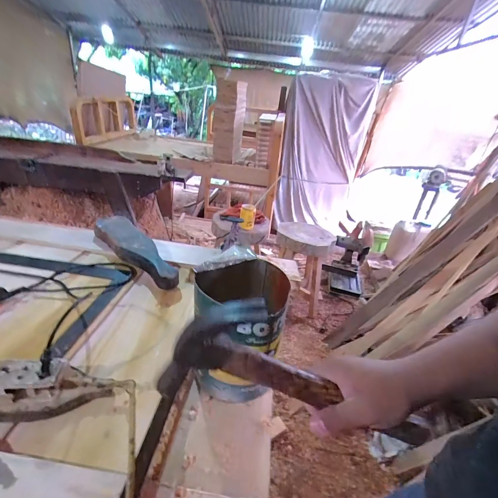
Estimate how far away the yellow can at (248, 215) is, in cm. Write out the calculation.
Edges: (249, 204), (245, 230)
Real span ≈ 16.4 cm
Span in pixels = √((249 − 245)² + (230 − 204)²) = 26 px
Focal length ≈ 280 px
Distance = focal length × real span ÷ span in pixels = 280 × 16.4 ÷ 26 = 176.6 cm
